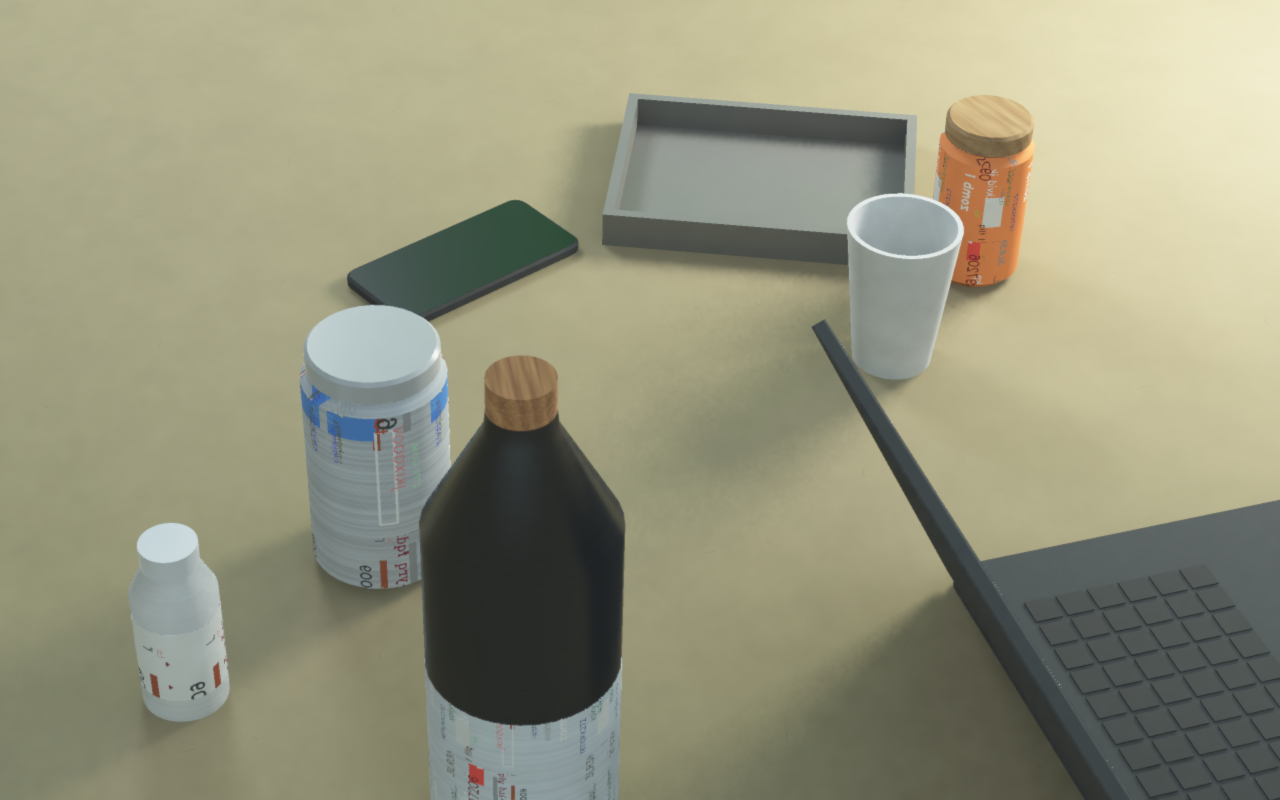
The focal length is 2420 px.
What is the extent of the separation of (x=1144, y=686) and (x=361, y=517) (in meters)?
0.42

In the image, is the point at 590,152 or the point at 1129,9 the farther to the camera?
the point at 1129,9

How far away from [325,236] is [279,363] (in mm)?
141

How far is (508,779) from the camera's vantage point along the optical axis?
1.07 metres

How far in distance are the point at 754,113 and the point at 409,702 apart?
0.60m

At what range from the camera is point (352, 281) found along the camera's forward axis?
1556 millimetres

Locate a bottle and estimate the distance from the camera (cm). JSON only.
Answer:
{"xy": [522, 606], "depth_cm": 100.2}

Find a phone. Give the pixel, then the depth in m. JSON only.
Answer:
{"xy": [464, 261], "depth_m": 1.576}

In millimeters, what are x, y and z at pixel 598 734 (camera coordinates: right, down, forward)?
(-18, 148, 1072)

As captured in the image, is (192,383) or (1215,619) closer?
(1215,619)

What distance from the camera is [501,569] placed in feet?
3.27

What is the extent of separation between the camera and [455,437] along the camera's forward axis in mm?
1446

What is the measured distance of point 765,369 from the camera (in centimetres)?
150.6

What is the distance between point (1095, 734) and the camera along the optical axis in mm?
1248

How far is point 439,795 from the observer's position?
110.4cm

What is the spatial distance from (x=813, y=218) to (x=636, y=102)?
165mm

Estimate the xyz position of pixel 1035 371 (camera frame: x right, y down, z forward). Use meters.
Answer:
(0.247, -0.018, 1.511)

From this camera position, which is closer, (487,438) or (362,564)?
(487,438)

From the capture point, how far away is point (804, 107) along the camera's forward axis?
170.7cm
